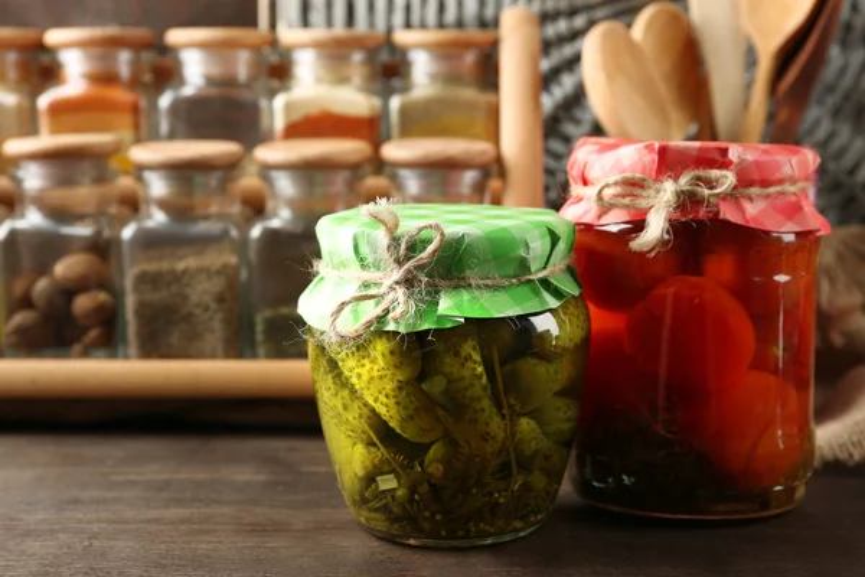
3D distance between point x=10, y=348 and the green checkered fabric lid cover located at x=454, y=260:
30.2 cm
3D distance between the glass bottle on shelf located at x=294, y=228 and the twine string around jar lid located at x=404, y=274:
21.2 cm
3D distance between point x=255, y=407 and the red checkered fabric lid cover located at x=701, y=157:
27.6 cm
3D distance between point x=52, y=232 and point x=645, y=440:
31.6 cm
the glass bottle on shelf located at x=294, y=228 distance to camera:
76.8 cm
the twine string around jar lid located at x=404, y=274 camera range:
56.4 cm
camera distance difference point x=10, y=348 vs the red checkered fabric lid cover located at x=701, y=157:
17.3 cm
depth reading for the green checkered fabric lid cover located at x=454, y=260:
56.9 cm
